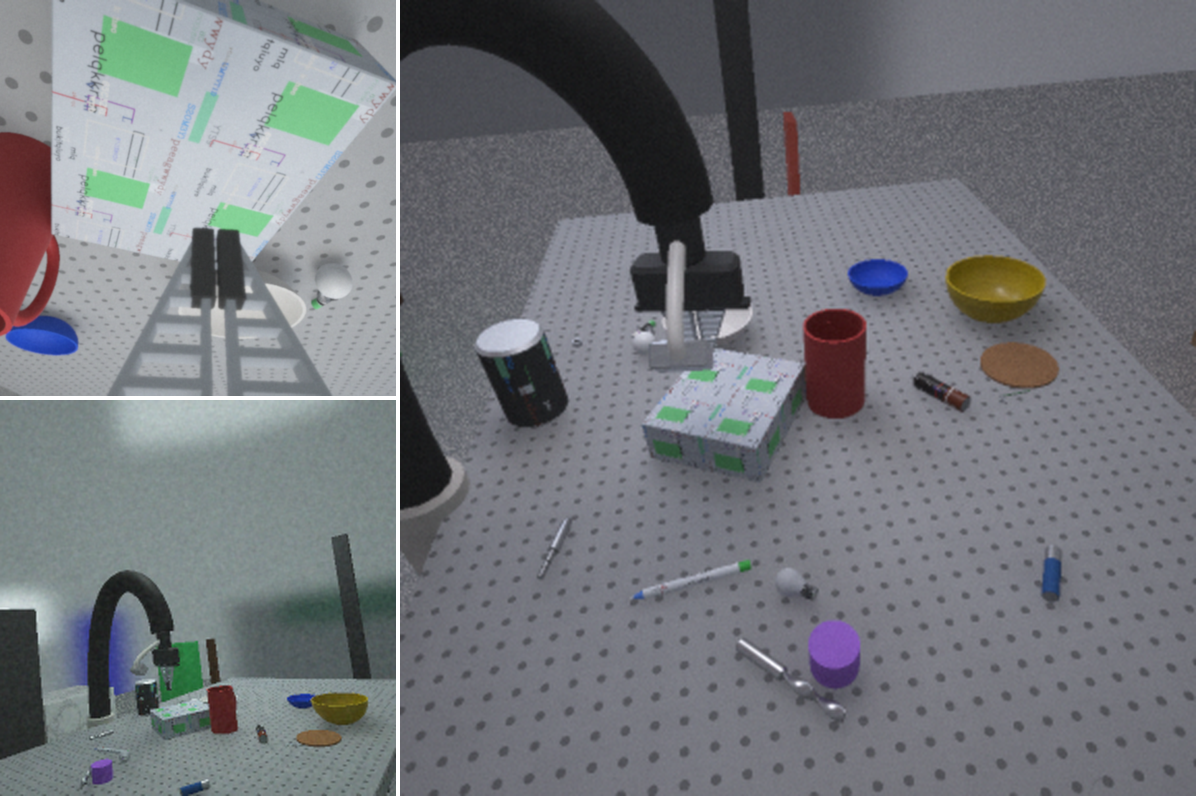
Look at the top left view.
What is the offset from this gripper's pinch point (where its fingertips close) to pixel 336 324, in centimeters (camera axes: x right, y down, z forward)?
(16.8, 14.8, 29.3)

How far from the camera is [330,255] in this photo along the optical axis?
291 mm

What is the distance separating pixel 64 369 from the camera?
56.5cm

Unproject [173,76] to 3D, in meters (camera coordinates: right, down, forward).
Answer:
(-0.010, -0.048, 0.122)

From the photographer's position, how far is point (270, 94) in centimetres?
12.7

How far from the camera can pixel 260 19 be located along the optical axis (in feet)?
0.401

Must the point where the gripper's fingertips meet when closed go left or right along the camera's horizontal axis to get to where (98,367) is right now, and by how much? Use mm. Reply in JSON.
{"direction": "left", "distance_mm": 182}

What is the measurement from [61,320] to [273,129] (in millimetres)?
381

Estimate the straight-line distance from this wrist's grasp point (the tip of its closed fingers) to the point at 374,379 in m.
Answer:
0.614

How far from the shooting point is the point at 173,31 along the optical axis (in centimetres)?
11.0

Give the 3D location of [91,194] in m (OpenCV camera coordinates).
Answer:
(-0.059, -0.002, 0.170)

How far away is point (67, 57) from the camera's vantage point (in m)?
0.118

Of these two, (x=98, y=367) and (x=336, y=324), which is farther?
(x=98, y=367)

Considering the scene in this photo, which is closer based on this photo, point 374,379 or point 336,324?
point 336,324

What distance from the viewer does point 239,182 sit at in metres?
0.161

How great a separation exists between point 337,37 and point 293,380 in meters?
0.593

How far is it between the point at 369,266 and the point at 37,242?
0.289 metres

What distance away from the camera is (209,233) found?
3.84 inches

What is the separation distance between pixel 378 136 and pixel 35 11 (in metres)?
0.207

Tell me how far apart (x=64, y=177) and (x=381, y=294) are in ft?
1.116

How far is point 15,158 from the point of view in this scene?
0.619 ft

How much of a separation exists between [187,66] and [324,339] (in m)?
0.433

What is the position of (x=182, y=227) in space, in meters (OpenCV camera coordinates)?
(-0.010, 0.018, 0.188)
